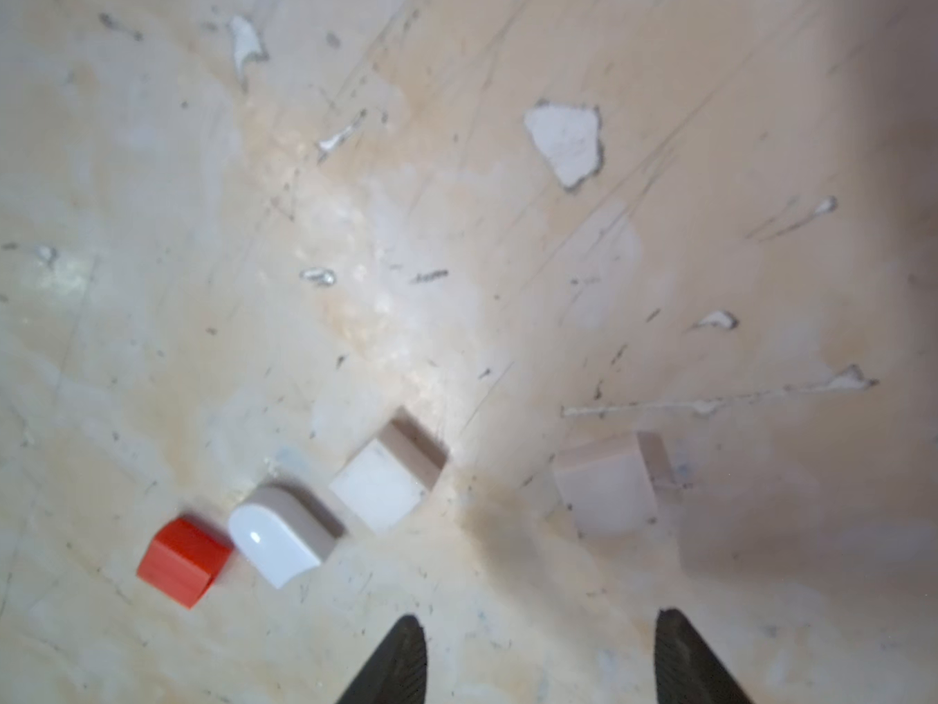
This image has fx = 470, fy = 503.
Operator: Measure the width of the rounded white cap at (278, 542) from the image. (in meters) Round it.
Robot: 0.02m
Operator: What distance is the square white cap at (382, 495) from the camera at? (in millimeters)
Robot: 99mm
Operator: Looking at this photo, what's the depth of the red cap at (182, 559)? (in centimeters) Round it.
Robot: 11cm
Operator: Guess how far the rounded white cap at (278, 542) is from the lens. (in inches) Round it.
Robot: 4in
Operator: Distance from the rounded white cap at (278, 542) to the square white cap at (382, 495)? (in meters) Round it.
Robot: 0.03m
